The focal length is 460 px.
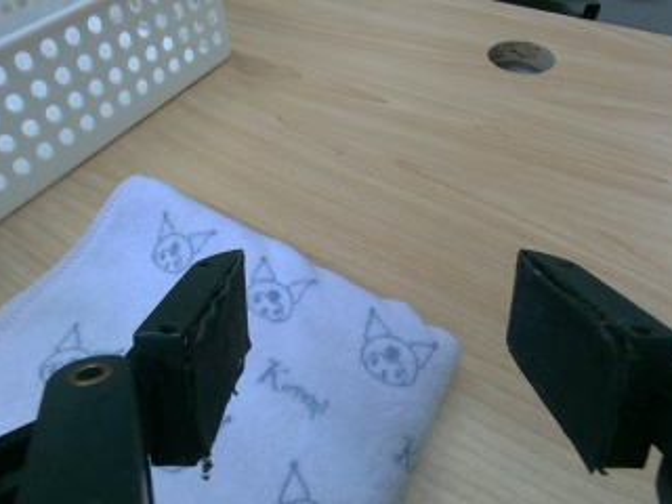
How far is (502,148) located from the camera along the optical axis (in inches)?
10.88

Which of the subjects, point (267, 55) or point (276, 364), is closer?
point (276, 364)

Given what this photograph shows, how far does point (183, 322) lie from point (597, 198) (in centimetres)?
24.6

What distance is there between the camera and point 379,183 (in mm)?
261

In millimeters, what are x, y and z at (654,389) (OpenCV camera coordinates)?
(47, 20, 66)

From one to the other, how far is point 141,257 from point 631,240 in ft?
0.77

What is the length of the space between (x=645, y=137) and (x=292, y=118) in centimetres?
22.2

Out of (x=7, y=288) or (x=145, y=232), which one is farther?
(x=7, y=288)

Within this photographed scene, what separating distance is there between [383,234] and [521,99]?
0.513ft

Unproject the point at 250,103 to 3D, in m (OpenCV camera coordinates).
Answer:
(-0.059, -0.103, 0.316)

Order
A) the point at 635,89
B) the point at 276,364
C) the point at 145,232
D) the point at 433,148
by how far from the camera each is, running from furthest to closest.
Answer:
1. the point at 635,89
2. the point at 433,148
3. the point at 145,232
4. the point at 276,364

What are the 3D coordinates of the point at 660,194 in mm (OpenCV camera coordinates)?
(178, -32, 248)

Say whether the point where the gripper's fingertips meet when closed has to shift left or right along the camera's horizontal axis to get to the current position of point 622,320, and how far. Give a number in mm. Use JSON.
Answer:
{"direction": "right", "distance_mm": 34}

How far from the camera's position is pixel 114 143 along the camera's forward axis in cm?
29.4

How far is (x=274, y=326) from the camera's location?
17.2 centimetres

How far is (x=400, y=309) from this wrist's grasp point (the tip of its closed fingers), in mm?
66

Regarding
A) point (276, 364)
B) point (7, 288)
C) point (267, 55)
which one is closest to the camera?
point (276, 364)

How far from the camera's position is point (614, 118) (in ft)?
0.95

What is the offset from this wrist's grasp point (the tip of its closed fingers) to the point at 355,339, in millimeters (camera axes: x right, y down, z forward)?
(-2, 25, 53)

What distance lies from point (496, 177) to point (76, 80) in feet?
0.80

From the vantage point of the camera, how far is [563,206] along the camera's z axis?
24.5 cm

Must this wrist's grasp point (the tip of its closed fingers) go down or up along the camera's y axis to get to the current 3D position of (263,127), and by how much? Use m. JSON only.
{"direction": "up", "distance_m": 0.088}

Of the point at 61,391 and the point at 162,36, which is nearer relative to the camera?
the point at 61,391

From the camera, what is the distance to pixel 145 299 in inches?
7.29

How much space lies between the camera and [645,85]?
12.39 inches

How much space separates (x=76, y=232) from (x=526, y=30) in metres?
0.36

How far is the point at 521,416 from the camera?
0.17 m
